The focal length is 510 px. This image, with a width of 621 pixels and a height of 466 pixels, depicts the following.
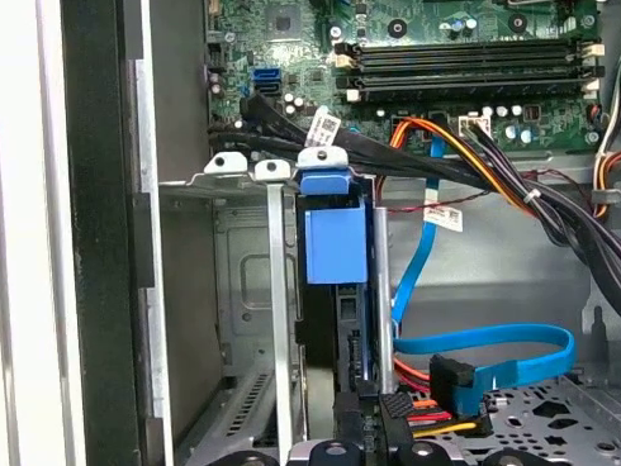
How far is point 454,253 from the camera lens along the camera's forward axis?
0.331 metres

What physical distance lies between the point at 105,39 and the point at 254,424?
0.576ft

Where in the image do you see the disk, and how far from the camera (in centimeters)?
[337, 246], 17.7 centimeters

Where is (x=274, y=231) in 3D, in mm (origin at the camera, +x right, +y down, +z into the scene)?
(-13, -1, 182)

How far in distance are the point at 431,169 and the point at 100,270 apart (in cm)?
16.6

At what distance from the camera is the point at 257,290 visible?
13.19 inches

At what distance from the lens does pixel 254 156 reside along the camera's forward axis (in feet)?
1.019

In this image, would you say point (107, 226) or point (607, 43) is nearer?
point (107, 226)

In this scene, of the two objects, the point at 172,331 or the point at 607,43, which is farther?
the point at 607,43

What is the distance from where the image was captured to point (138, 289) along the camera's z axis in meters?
0.172

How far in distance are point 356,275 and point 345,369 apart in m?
0.035

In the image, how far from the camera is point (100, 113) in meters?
0.165

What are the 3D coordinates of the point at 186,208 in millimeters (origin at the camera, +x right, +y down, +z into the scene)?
(-66, -13, 274)

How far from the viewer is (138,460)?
0.169 metres

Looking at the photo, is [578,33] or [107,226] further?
[578,33]

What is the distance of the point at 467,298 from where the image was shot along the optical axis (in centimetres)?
33.1

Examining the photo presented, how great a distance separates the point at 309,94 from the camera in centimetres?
31.6

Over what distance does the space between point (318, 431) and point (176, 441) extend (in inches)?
2.90
